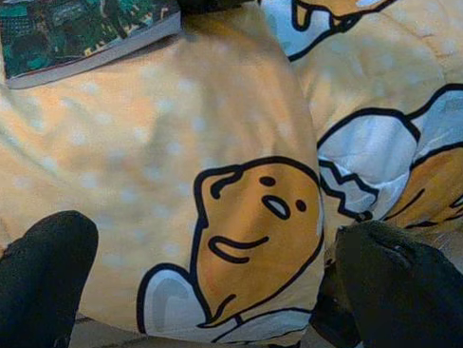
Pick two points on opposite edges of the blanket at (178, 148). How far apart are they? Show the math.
True span ≈ 26.4 cm
Endpoints: (178, 36), (178, 338)
Apparent span = 338 - 36 = 302 px
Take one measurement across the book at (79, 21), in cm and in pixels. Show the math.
True span ≈ 14.2 cm
Endpoints: (0, 32), (178, 9)
Apparent span = √((178 - 0)² + (32 - 9)²) = 179 px
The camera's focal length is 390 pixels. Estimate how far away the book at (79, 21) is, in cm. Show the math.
Distance = focal length × true span / apparent span = 390 × 14.2 / 179 = 30.9 cm
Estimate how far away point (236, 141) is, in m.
0.291
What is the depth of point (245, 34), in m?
0.302
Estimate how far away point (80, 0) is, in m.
0.312
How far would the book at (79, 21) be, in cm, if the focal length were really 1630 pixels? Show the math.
Distance = focal length × true span / apparent span = 1630 × 14.2 / 179 = 129.3 cm
